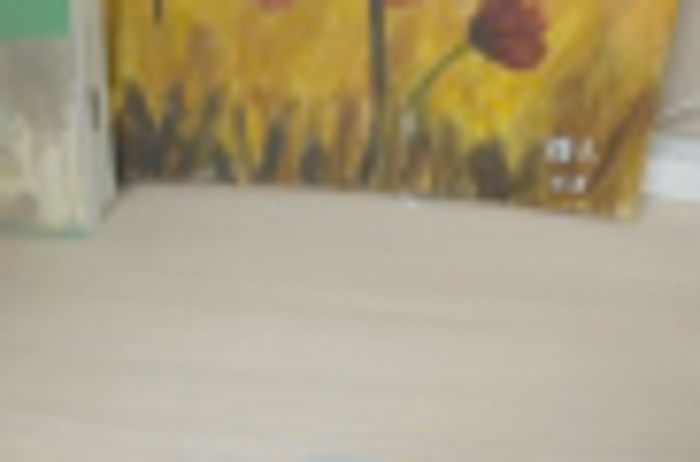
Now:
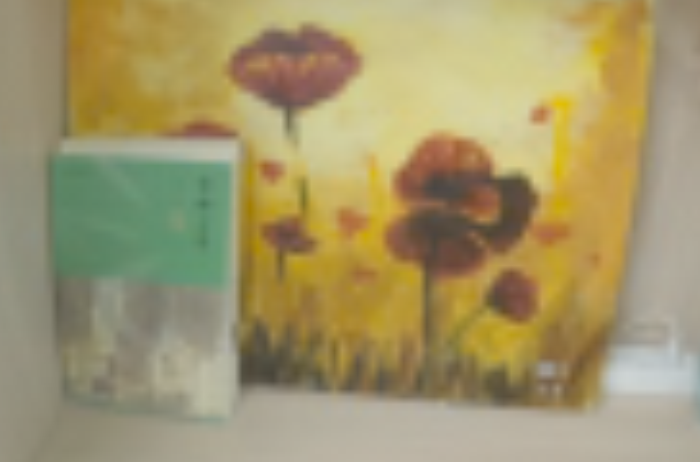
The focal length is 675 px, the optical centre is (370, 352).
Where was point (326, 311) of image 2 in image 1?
[226, 62]
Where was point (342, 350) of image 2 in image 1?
[251, 118]
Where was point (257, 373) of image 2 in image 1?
[137, 162]
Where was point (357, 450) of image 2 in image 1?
[271, 266]
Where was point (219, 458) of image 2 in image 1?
[69, 284]
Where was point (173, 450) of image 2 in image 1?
[11, 278]
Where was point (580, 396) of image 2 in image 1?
[612, 196]
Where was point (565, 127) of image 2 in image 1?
out of view
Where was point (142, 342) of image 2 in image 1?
out of view
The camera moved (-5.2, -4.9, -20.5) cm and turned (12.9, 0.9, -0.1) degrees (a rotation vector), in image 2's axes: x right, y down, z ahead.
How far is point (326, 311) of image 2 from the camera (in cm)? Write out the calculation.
Match in image 1: (226, 62)
Lens distortion: too large to triangulate
Estimated depth ≈ 59.7 cm
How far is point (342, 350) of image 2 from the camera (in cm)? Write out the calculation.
Match in image 1: (251, 118)
Lens distortion: too large to triangulate
Estimated depth ≈ 61.3 cm
